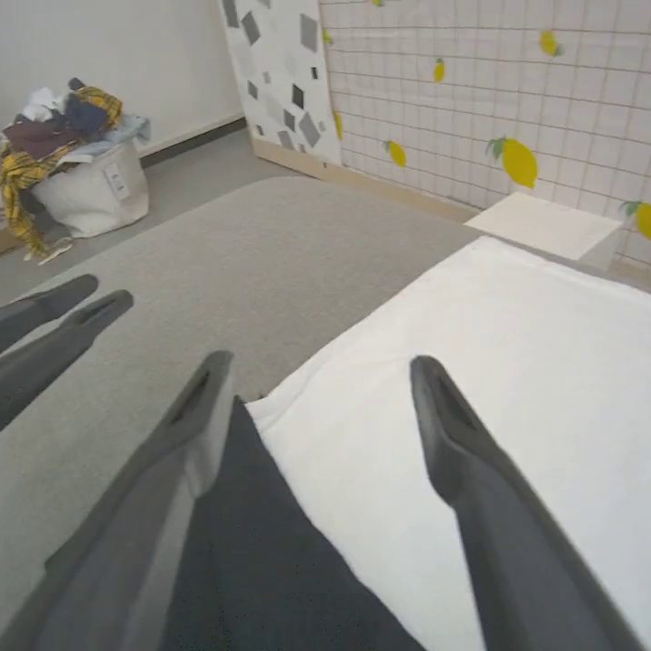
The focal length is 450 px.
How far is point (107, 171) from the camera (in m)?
1.348
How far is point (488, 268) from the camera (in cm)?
37.6
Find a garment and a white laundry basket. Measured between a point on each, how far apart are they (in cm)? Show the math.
Garment: pixel (26, 170), depth ≈ 124.4 cm
White laundry basket: pixel (94, 197), depth ≈ 136.7 cm
Offset in the image plane ≈ 14.5 cm
Depth offset = 136.7 - 124.4 = 12.3 cm
Distance = √(offset in the image plane² + depth offset²) = √(14.5² + 12.3²) = 19.0 cm
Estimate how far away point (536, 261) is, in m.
0.372
